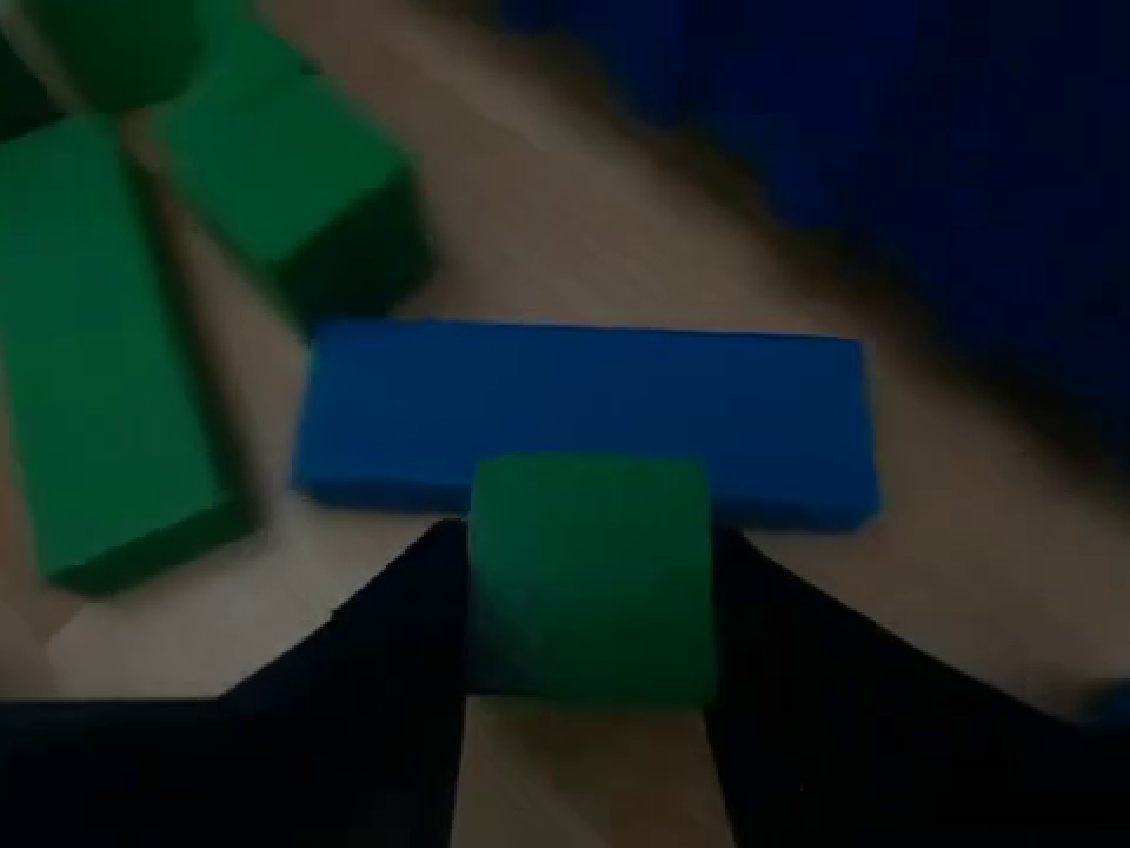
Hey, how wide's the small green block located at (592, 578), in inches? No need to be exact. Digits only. 1
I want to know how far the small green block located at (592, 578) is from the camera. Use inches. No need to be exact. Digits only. 4
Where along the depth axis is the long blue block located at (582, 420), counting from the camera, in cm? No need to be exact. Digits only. 12
